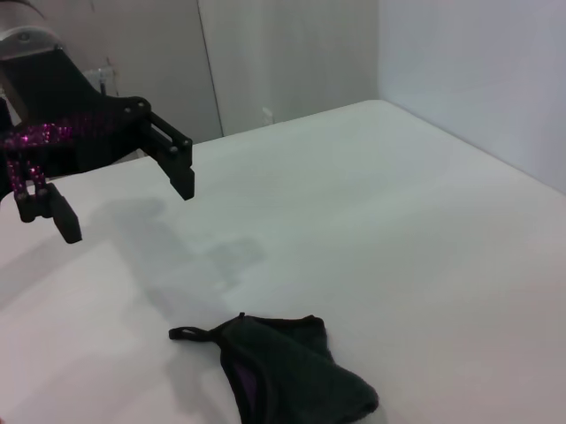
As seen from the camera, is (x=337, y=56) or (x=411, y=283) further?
(x=337, y=56)

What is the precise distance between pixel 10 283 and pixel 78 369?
15.9cm

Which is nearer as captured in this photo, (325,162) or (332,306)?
(332,306)

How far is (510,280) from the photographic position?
485mm

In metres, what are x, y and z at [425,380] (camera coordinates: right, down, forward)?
(0.101, 0.123, 0.399)

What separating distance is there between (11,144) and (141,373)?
0.666 ft

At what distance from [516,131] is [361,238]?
0.23 metres

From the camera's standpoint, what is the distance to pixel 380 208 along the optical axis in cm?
60.3

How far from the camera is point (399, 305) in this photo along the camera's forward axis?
18.47 inches

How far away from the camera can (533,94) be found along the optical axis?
1.922 feet

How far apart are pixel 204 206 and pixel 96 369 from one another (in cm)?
24.9

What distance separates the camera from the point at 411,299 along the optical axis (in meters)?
0.47

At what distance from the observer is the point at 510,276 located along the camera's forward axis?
48.9cm

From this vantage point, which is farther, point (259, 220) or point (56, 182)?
point (56, 182)

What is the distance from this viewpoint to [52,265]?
560mm

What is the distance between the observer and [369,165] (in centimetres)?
68.9

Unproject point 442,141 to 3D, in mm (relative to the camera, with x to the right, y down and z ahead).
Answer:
(207, -97, 725)

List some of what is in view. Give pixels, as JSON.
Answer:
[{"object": "rag", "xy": [292, 375]}]
